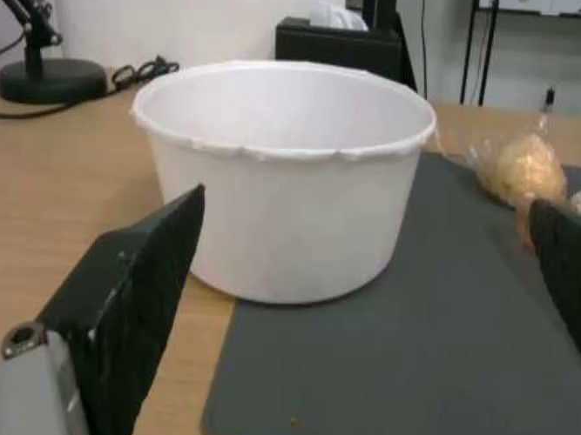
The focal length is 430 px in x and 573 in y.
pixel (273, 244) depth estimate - 27.5 centimeters
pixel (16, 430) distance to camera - 6.6 centimeters
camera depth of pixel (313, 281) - 29.1 centimeters
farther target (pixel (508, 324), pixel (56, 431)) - pixel (508, 324)
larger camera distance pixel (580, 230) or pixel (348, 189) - pixel (348, 189)
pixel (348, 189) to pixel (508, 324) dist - 14.3 centimeters
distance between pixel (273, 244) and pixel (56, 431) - 21.1 centimeters
